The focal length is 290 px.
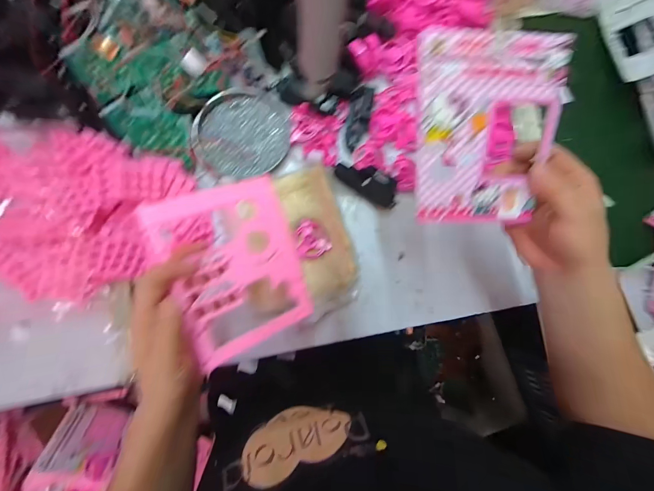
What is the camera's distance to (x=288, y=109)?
1.456ft

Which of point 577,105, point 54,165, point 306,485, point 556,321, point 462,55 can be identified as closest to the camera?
point 462,55

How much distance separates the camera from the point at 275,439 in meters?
0.274

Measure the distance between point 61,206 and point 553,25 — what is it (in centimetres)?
80.7

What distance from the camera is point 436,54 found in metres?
0.213

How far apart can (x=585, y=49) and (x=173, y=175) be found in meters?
0.691

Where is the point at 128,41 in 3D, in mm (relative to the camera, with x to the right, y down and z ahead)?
(-264, -271, 389)

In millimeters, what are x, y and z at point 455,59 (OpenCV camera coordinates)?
(95, -137, 215)

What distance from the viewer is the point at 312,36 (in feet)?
0.751

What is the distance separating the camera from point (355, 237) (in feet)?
1.443

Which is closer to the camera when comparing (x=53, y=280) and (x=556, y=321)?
(x=556, y=321)

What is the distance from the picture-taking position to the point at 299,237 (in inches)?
16.27

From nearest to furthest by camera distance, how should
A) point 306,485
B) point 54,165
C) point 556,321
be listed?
point 306,485, point 556,321, point 54,165

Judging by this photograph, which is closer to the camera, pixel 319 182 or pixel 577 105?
pixel 319 182

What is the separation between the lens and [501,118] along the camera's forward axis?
0.230 meters

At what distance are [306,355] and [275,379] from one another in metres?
0.059

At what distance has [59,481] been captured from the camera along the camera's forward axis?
54.2 centimetres

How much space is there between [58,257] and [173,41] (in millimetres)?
312

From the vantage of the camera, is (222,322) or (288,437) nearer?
(288,437)

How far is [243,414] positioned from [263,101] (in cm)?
47.9

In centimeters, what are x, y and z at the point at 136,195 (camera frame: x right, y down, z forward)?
(-24.9, -6.6, 38.2)

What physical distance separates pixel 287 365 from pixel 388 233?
0.854ft

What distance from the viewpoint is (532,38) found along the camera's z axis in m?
0.215
